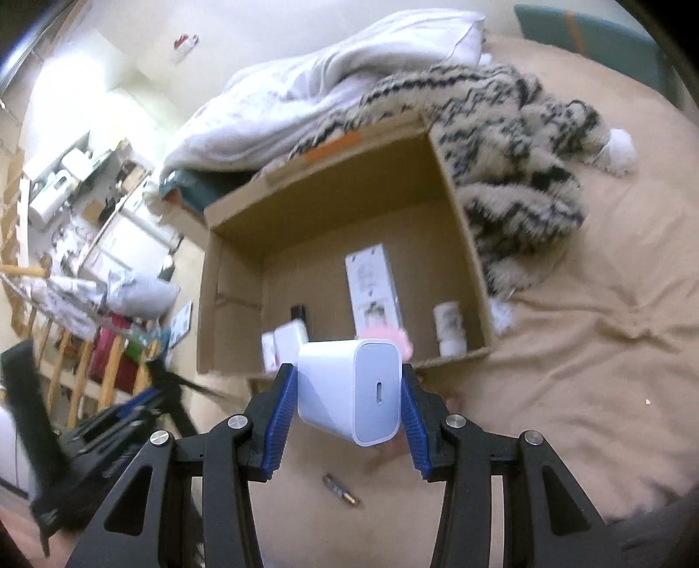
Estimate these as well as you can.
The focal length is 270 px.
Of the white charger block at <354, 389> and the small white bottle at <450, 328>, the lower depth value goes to the white charger block.
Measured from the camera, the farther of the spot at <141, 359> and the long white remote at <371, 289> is the spot at <141, 359>.
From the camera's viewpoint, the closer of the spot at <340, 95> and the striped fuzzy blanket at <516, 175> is the striped fuzzy blanket at <516, 175>.
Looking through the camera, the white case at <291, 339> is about 294 mm away.
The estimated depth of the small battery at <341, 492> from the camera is 207 mm.
